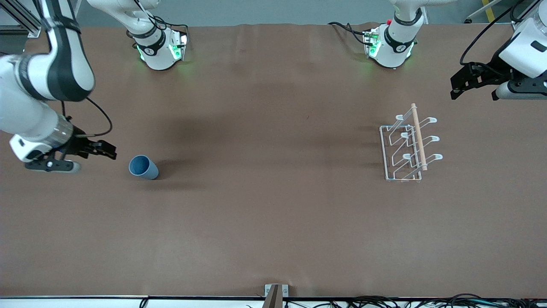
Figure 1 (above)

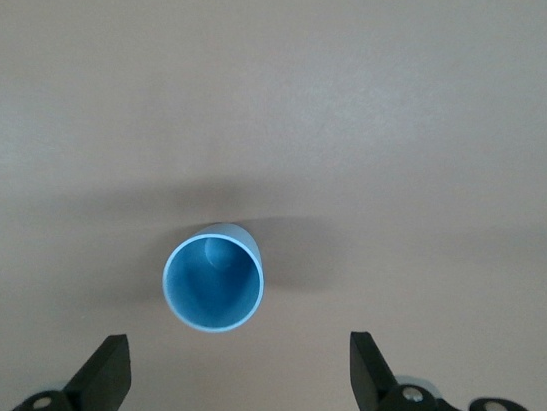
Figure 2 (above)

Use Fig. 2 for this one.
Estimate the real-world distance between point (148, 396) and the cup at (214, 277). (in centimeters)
About 16.4 cm
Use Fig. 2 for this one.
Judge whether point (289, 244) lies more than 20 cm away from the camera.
Yes
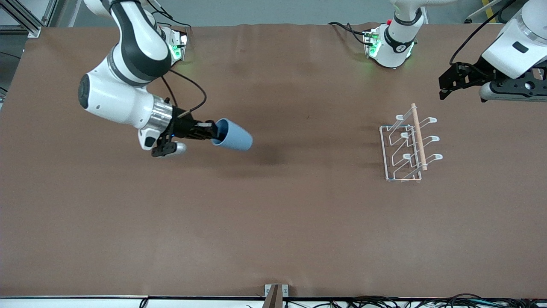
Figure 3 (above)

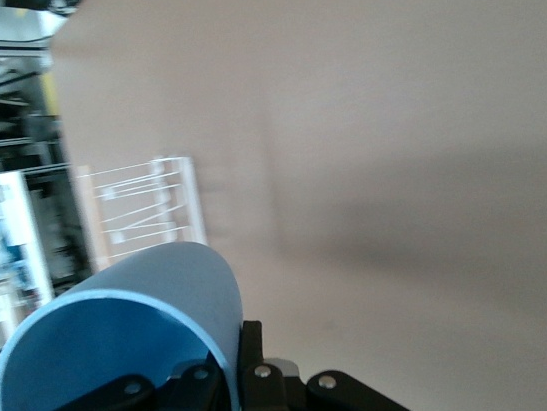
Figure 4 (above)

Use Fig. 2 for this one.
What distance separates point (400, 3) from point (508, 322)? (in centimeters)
About 33.8 cm
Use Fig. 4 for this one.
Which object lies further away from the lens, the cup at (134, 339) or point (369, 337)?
Point (369, 337)
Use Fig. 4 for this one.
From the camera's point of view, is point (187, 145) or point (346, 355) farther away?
Point (187, 145)
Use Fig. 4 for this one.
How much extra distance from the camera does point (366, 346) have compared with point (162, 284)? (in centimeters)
About 40.6 cm
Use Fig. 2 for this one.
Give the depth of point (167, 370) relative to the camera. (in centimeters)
About 41.9 cm
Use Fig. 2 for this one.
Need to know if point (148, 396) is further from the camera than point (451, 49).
Yes
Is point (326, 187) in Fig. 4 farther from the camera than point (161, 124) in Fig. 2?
Yes
